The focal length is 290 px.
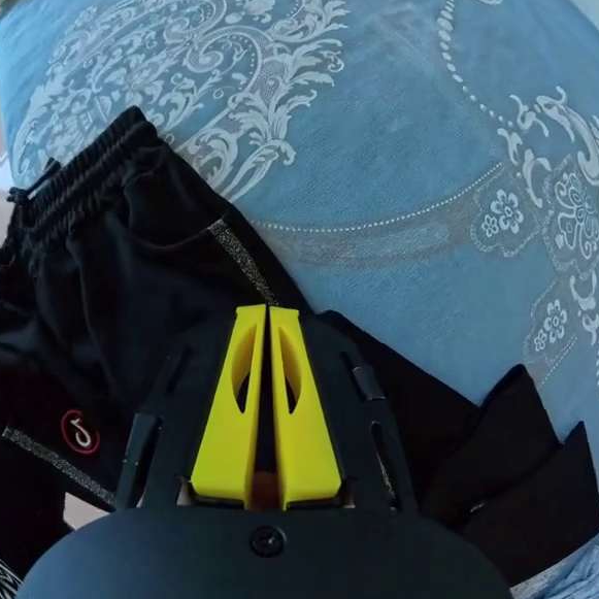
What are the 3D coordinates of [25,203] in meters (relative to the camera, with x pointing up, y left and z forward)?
(0.086, 0.225, 0.166)

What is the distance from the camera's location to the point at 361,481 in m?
0.059

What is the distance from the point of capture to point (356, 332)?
180 mm

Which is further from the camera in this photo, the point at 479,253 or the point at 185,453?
the point at 479,253

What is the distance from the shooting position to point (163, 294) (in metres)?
0.169

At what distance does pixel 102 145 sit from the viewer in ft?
0.561

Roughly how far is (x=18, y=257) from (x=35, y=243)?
0.081 feet

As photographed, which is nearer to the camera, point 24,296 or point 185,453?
point 185,453

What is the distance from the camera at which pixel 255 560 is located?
38 millimetres

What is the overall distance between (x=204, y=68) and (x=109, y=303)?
20.0cm

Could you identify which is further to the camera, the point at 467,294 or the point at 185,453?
the point at 467,294

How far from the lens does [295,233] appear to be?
188 mm

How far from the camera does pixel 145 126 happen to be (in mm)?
174

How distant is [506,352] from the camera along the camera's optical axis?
18.9 centimetres

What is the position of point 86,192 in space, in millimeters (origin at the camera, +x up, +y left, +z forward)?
(82, 153, 169)

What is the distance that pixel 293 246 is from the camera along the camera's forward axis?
7.38 inches

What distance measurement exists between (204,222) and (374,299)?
121 mm

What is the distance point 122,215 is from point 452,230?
231 millimetres

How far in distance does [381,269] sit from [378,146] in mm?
89

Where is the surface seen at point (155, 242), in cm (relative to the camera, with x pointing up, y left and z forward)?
(3.8, 9.2, 17.1)

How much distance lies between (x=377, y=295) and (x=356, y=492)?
145 mm
